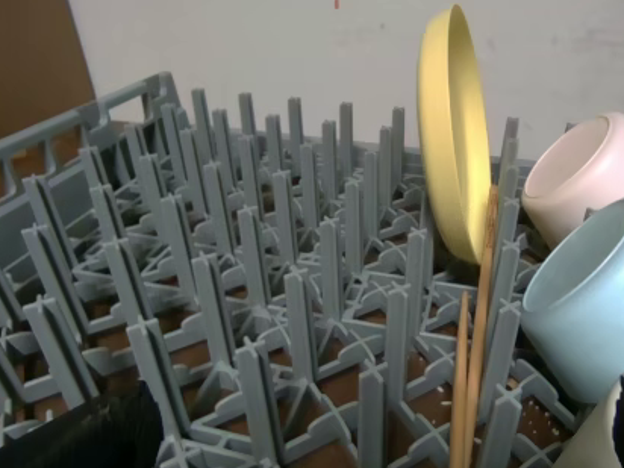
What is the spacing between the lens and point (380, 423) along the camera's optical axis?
20.7cm

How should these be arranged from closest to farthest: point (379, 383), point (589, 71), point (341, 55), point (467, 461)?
point (379, 383), point (467, 461), point (589, 71), point (341, 55)

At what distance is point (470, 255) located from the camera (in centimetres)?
31.3

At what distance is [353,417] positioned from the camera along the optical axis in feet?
0.857

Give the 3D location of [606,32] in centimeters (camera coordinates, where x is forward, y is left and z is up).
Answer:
(47.4, -30.7, 21.2)

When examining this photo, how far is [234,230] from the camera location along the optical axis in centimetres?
41.2

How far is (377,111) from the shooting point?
0.600 meters

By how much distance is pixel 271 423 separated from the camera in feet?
0.797

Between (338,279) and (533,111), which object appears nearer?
(338,279)

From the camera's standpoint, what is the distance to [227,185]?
507 mm

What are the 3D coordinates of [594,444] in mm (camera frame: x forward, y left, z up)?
(139, -86, -64)

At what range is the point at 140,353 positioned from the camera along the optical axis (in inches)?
9.21

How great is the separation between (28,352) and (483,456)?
0.285 metres

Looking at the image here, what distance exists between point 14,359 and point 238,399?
152 millimetres

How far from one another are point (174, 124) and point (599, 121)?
1.361 ft

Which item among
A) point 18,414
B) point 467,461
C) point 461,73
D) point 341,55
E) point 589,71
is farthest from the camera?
point 341,55

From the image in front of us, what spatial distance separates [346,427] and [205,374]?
0.318 feet

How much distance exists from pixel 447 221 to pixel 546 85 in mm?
331

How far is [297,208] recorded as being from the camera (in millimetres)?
455

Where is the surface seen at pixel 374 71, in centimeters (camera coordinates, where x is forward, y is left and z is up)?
(57.7, -7.5, 19.2)

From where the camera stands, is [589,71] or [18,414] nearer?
[18,414]

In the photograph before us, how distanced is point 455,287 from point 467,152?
12.1 cm

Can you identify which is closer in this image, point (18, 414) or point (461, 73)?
point (18, 414)
